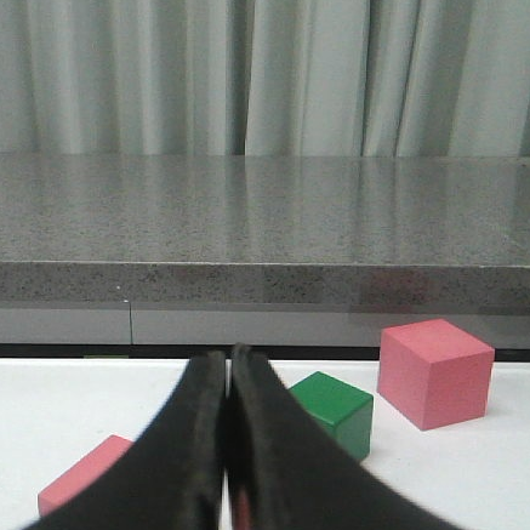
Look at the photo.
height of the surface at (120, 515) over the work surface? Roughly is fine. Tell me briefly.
It's 23 centimeters up.
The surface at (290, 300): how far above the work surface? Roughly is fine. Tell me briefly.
Its height is 6 centimeters.
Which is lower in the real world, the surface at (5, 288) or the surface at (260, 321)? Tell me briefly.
The surface at (260, 321) is lower.
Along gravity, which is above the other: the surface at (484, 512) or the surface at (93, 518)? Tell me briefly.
The surface at (93, 518) is higher.
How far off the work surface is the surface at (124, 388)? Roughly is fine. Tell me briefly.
Its height is 0 centimeters.
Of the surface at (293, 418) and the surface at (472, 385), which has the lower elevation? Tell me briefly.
It's the surface at (472, 385).
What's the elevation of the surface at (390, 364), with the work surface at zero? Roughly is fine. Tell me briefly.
It's 4 centimeters up.
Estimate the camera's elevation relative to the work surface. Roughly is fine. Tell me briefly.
It's 28 centimeters up.
